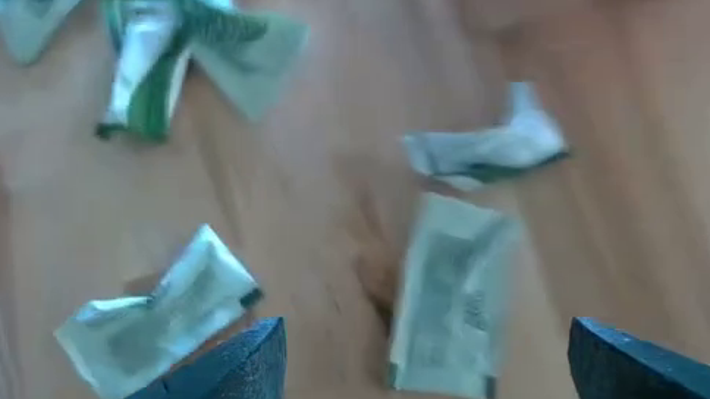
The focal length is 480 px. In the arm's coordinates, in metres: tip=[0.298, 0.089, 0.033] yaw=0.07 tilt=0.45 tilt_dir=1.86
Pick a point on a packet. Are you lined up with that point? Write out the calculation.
Packet: pixel (448, 345)
Going straight down, the gripper lands at: (433, 323)
Error right in the picture ≈ 0.005 m
Error up in the picture ≈ -0.006 m
Picture right, in the arm's axes = (cos(yaw), sin(yaw)) = (cos(0.07), sin(0.07)) = (0.998, 0.070)
Picture up, in the arm's axes = (-sin(yaw), cos(yaw)) = (-0.070, 0.998)
Move = error right · picture right + error up · picture up = 0.005 · (0.998, 0.070) + (-0.006) · (-0.070, 0.998) = (0.005, -0.006) m
Goal = tip + move = (0.298, 0.089) + (0.005, -0.006) = (0.303, 0.083) m
Distance to move = √(0.005² + (-0.006)²) = 0.008 m
Lined up (within 0.02 m)? 0.008 < 0.02, so yes
